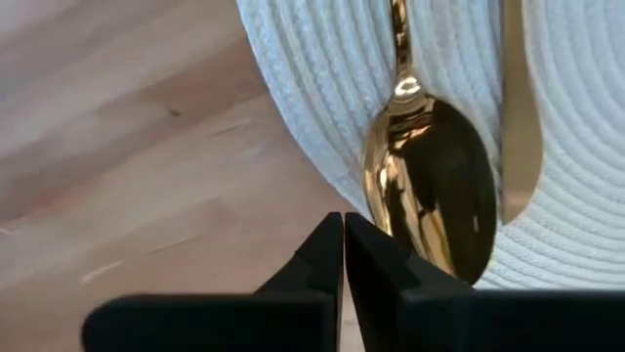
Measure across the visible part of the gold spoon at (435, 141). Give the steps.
True size ≈ 4.2 cm
Edge pixels: (364, 144), (481, 140)
Size in pixels = sqrt((481 - 364)^2 + (144 - 140)^2) = 117 px
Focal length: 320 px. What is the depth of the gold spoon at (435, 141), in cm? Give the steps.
Distance from the camera = focal length * true size / size in pixels = 320 * 4.2 / 117 = 11.5 cm
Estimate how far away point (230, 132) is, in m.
0.107
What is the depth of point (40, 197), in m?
0.113
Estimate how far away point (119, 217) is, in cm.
11.9
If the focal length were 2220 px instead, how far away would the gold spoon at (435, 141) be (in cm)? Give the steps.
Distance from the camera = focal length * true size / size in pixels = 2220 * 4.2 / 117 = 79.7 cm
